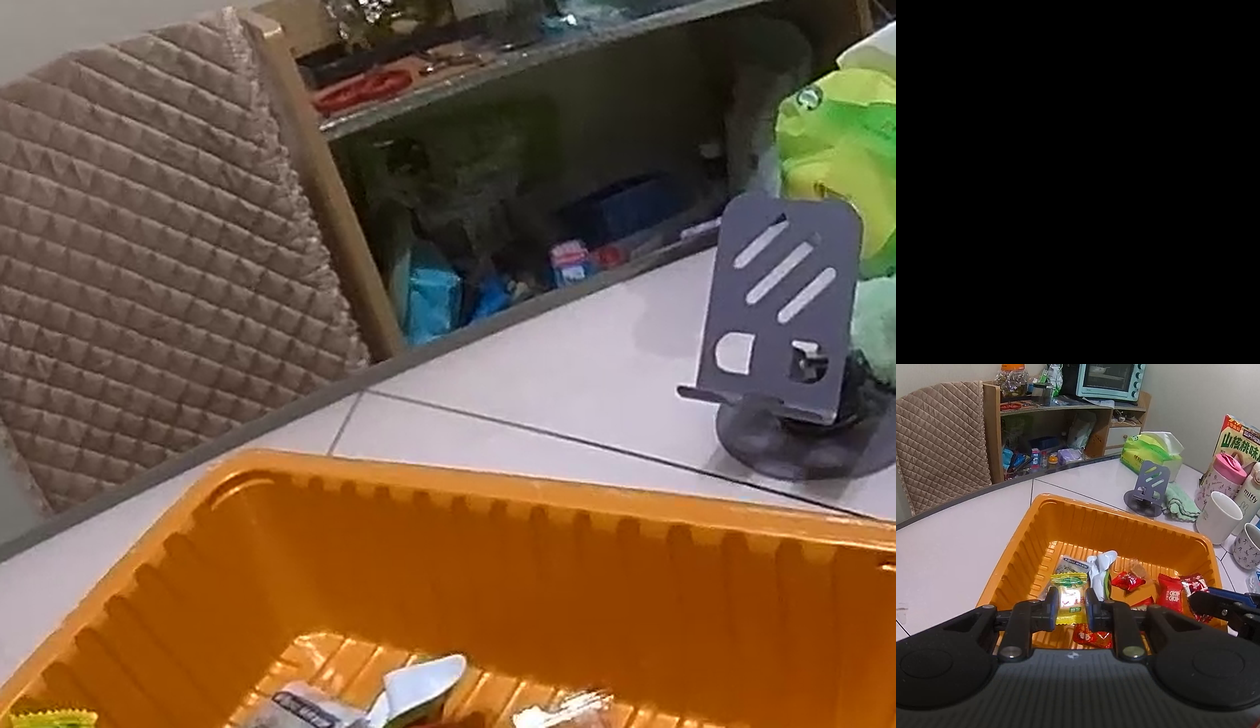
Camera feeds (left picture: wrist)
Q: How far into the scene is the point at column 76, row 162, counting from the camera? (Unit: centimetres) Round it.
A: 102 centimetres
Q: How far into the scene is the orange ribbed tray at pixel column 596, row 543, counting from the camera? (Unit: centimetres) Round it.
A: 28 centimetres
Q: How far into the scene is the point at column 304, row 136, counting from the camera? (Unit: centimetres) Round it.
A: 91 centimetres
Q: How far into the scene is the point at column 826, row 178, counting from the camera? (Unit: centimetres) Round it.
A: 48 centimetres
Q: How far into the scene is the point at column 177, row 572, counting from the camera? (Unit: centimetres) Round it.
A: 35 centimetres
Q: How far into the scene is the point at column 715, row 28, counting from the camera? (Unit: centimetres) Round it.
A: 125 centimetres
